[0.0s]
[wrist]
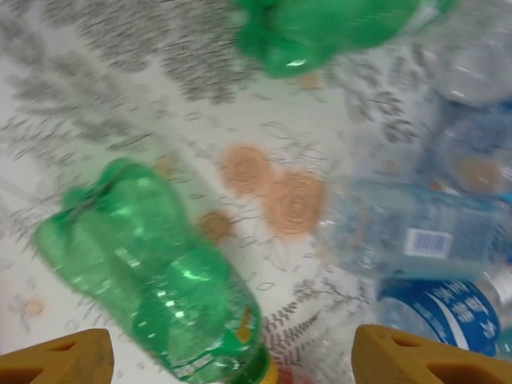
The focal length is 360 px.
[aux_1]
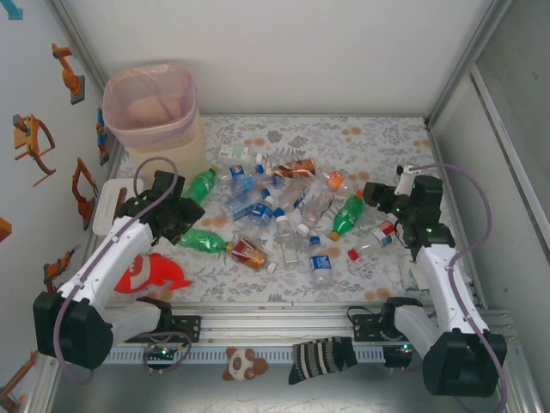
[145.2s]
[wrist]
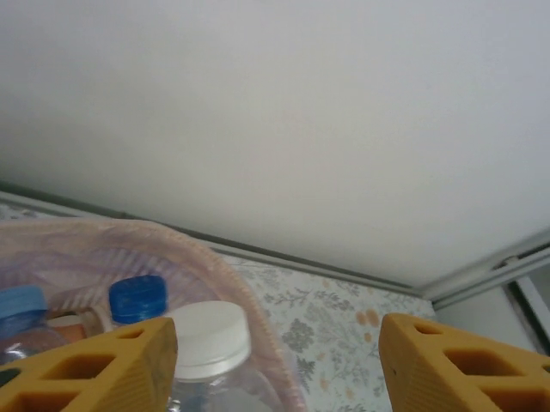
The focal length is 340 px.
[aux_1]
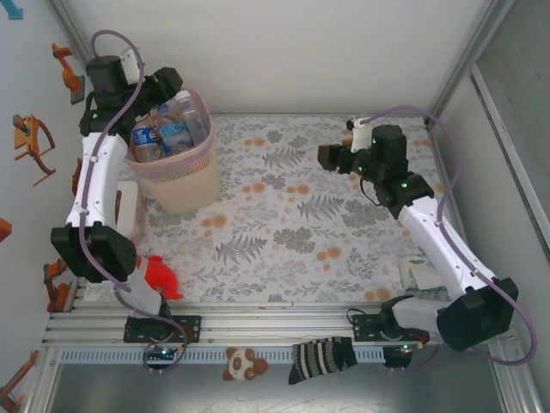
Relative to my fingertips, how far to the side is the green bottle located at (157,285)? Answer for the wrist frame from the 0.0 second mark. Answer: left: 31 mm
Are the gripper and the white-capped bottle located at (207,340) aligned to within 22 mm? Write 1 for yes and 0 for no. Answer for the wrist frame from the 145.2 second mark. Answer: 0
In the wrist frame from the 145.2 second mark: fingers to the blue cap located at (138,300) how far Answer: 120 mm
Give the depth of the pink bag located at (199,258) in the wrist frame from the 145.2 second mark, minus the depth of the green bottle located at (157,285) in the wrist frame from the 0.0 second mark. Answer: 46 mm
